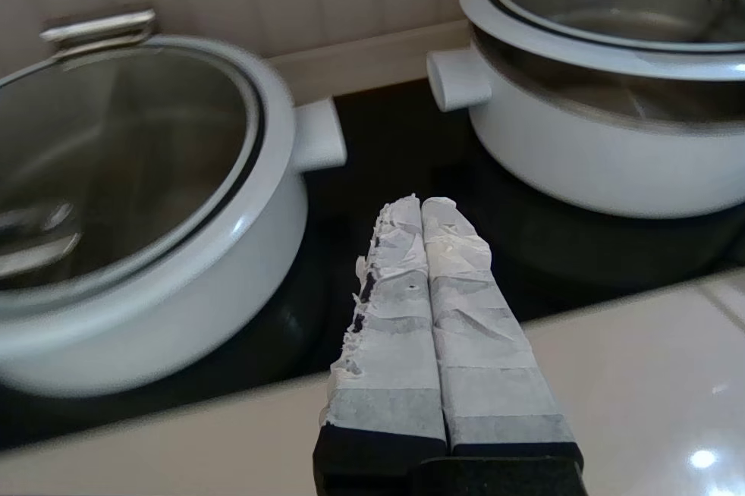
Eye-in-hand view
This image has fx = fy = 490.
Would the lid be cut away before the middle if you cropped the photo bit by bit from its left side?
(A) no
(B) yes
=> B
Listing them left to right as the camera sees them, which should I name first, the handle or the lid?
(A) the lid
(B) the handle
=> A
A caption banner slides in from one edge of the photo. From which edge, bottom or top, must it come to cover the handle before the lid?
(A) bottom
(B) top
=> B
